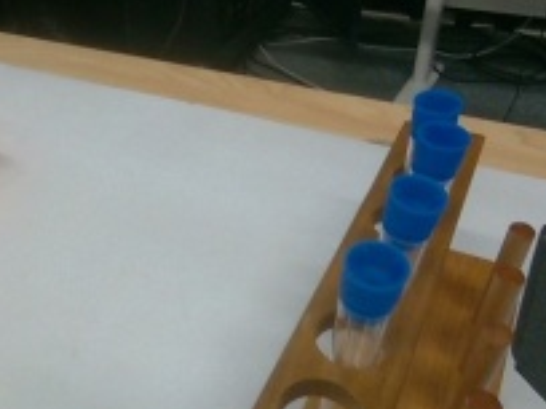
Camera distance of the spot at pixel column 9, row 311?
The camera is 294 mm from the spot at pixel column 9, row 311.
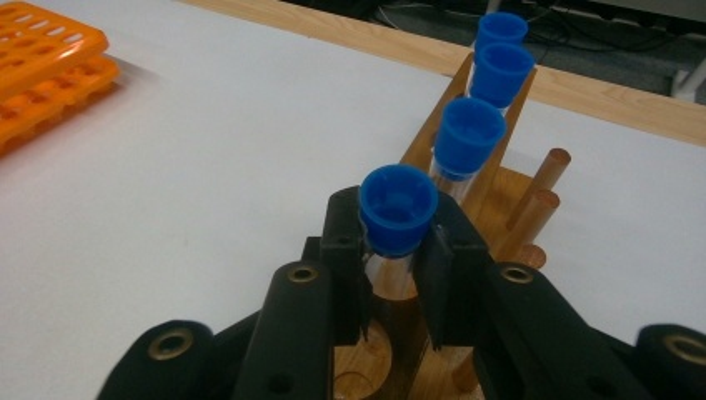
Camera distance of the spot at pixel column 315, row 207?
The camera is 234 mm from the spot at pixel column 315, row 207.
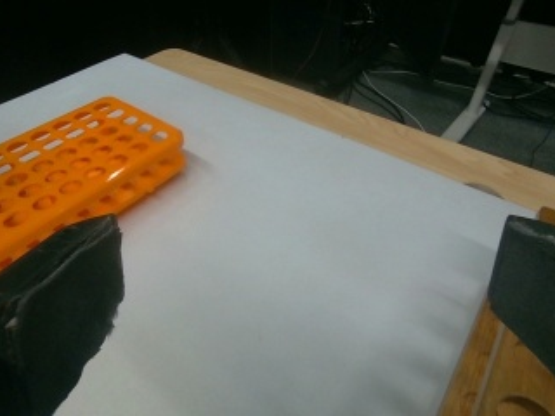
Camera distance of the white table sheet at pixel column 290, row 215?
The camera is 340 mm from the white table sheet at pixel column 290, row 215.
